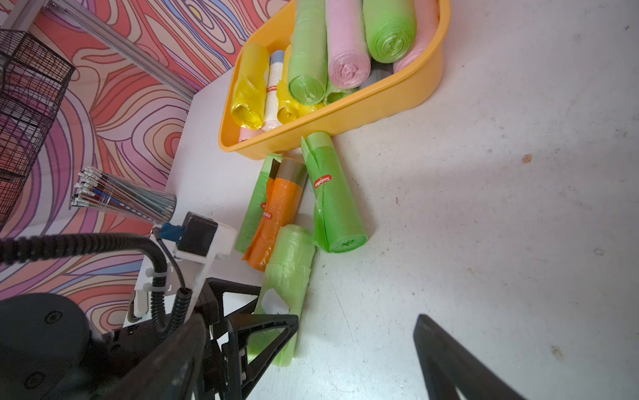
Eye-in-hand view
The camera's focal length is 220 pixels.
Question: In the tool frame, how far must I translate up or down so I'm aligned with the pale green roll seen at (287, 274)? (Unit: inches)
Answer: down 3.9 in

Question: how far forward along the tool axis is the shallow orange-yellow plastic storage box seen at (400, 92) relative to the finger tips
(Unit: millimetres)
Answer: 190 mm

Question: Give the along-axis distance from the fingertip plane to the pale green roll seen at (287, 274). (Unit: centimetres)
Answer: 13.3 cm

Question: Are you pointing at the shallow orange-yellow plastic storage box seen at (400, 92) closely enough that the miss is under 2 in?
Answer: no

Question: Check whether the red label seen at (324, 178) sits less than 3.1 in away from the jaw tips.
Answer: no

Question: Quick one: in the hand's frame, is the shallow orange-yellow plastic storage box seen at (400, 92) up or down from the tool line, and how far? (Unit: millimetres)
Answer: up 77 mm

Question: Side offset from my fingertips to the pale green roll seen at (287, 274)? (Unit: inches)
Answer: left 1.0 in

